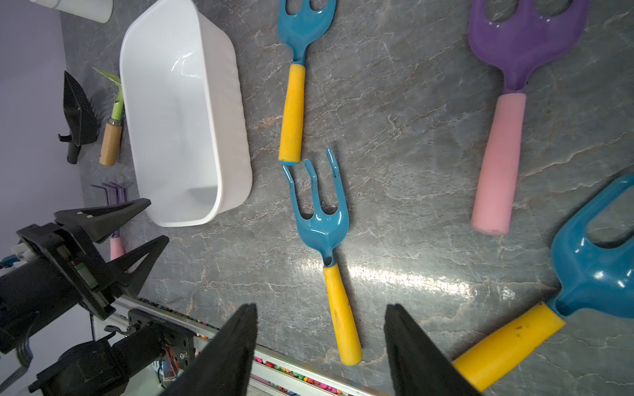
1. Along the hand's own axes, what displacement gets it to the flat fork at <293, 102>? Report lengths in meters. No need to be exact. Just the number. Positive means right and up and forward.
(-0.03, 0.06, 0.20)
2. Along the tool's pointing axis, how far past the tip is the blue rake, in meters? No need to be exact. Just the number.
0.15
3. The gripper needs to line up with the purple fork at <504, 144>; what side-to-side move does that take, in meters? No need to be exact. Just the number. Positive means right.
0.14
